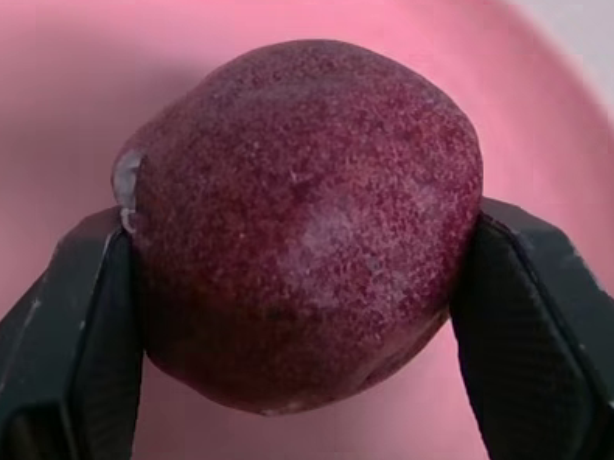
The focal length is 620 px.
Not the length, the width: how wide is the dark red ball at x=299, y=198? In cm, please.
4.7

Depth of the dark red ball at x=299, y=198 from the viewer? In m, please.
0.074

